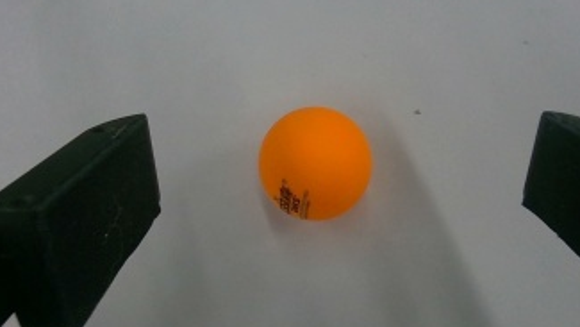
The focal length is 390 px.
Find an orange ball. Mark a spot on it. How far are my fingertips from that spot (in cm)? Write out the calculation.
Where the fingertips would meet: pixel (344, 158), depth: about 11.2 cm
Orange ball: pixel (314, 163), depth: about 12.2 cm
Forward = object depth - fingertip depth = 12.2 - 11.2 = 1.0 cm
Right of the fingertips: about -0.8 cm
Down from the fingertips: about 0.2 cm
Distance = sqrt(forward^2 + right^2 + down^2) = sqrt(1.0^2 + (-0.8)^2 + 0.2^2) = 1.3 cm
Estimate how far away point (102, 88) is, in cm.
17.6
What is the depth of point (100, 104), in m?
0.174
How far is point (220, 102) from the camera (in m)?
0.171
